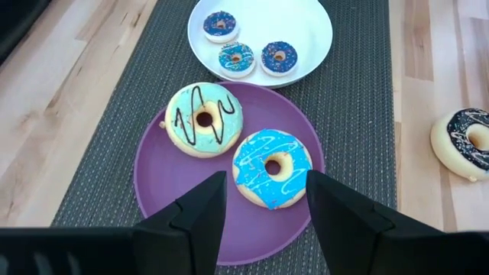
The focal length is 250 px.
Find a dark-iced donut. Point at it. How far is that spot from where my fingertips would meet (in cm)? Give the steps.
Where the fingertips would meet: pixel (269, 183), depth ≈ 11.0 cm
Dark-iced donut: pixel (467, 143), depth ≈ 26.5 cm
Forward = object depth - fingertip depth = 26.5 - 11.0 = 15.5 cm
Right of the fingertips ≈ 22.9 cm
Down from the fingertips ≈ -1.6 cm
Total distance = √(forward² + right² + down²) = √(15.5² + 22.9² + (-1.6)²) = 27.7 cm
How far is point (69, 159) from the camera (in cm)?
28.3
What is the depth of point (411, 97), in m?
0.322
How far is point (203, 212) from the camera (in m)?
0.070
